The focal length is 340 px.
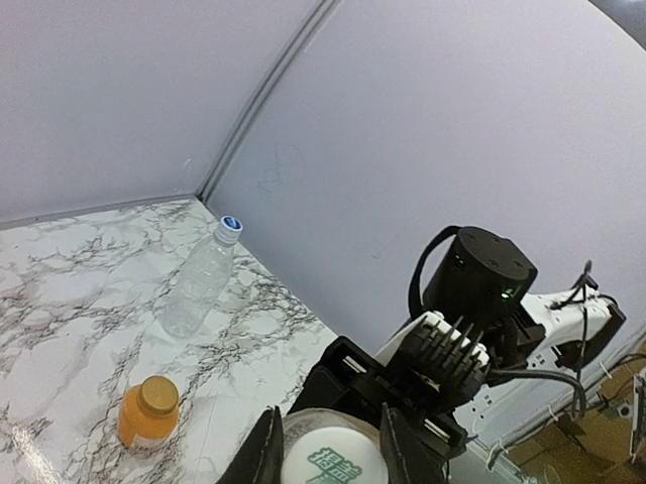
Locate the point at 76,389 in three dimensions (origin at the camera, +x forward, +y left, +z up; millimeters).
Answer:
(312, 308, -172)

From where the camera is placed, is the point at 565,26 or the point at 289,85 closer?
the point at 565,26

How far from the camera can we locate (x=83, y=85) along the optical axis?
1.247 feet

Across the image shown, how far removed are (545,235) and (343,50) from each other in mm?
581

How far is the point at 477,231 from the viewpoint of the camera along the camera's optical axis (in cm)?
22.3

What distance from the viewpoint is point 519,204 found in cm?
59.7

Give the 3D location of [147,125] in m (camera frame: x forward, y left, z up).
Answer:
(0.557, 0.345, 0.234)

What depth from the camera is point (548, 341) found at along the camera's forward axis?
27.7 cm

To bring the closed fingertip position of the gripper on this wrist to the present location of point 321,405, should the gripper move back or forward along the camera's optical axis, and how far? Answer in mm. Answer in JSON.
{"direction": "forward", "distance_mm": 80}

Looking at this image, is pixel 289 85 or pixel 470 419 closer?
pixel 470 419

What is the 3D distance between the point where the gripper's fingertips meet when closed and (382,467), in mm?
20

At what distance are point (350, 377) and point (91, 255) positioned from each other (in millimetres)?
505

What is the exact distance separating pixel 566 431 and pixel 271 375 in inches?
86.30

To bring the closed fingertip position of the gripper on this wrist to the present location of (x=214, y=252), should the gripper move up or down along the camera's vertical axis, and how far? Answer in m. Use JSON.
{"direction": "up", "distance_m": 0.048}

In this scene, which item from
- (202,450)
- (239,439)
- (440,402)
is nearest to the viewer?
(440,402)

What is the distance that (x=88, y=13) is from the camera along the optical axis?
0.994 feet

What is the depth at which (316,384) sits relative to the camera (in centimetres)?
17.8

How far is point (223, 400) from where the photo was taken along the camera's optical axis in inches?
17.50

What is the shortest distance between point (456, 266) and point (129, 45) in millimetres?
541

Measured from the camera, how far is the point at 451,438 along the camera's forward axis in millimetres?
163

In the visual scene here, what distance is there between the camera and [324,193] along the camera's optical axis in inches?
29.79

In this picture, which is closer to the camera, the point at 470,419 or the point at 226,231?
the point at 226,231

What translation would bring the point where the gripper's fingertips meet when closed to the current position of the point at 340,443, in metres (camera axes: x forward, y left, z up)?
(-0.009, -0.002, 0.000)

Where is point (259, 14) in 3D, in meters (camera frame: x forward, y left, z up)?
(0.557, 0.138, 0.464)

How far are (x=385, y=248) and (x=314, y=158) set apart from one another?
0.255 m

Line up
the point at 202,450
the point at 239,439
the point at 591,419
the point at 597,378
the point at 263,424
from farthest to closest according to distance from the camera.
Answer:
the point at 591,419 > the point at 597,378 > the point at 239,439 > the point at 202,450 > the point at 263,424

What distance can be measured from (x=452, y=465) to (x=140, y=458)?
1.997ft
